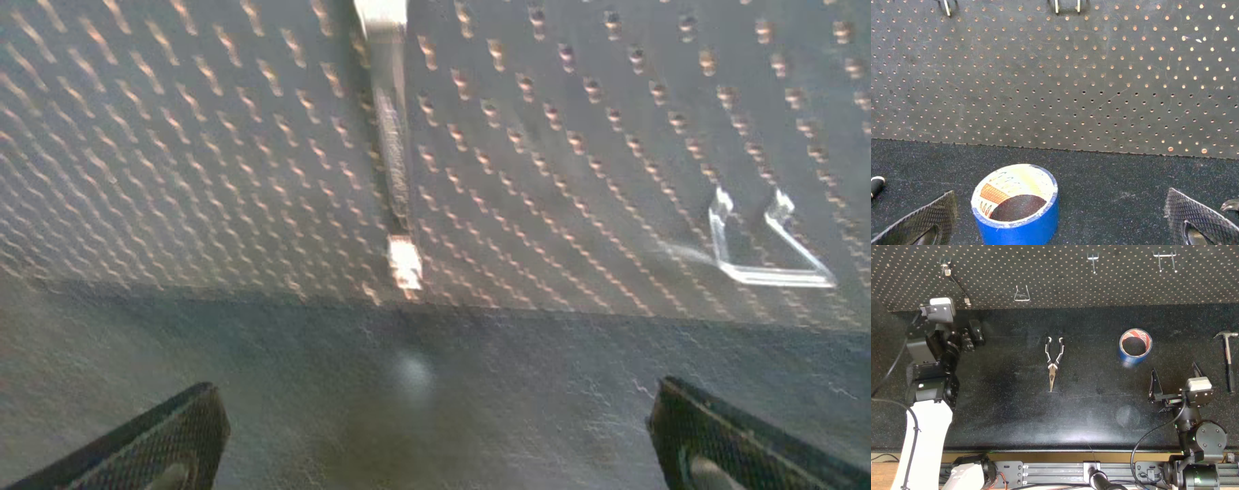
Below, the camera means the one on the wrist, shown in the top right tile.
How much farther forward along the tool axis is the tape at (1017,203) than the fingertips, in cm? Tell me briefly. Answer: Close to 12.8 cm.
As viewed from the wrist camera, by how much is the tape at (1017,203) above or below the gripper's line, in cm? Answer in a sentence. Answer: Shift 15.0 cm down to line up.
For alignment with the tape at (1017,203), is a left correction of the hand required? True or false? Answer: true
